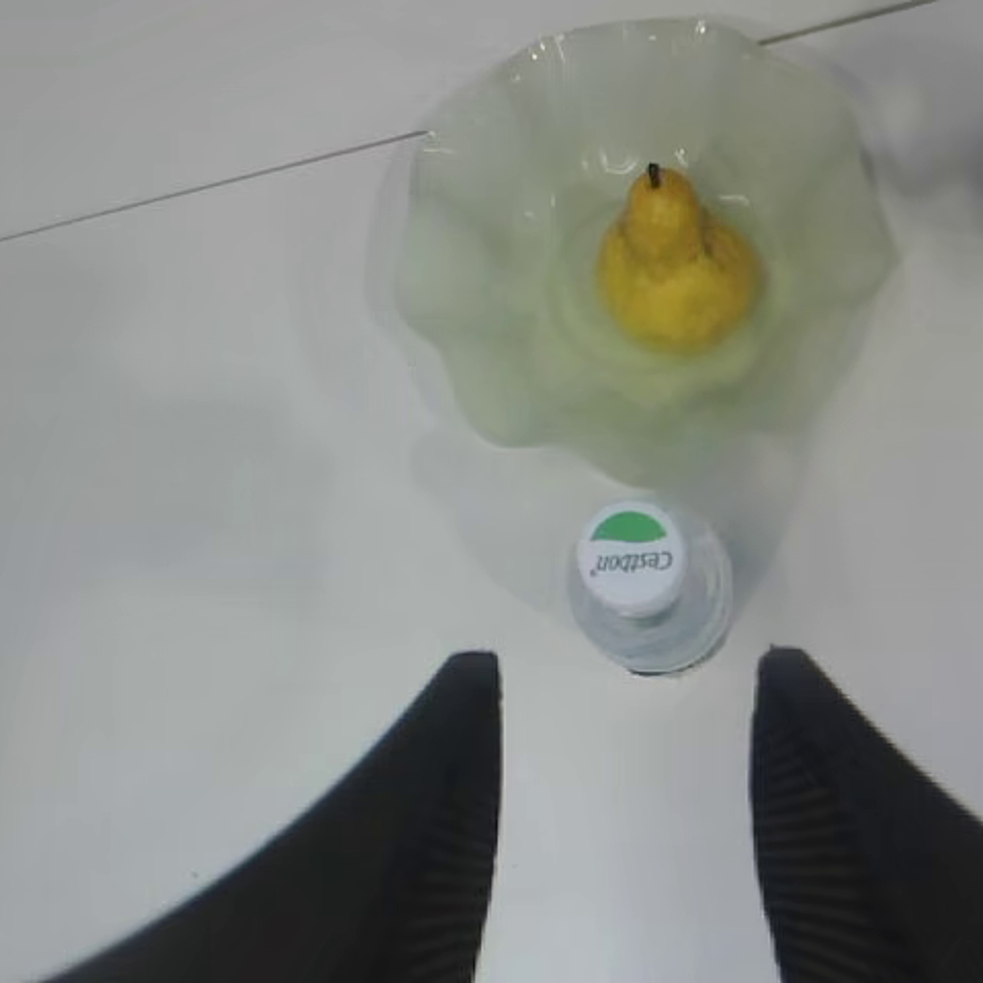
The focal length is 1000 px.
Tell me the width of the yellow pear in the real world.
~2.8 inches
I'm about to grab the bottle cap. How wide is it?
~1.2 inches
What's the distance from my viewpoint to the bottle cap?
~11.3 inches
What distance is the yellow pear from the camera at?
~16.8 inches
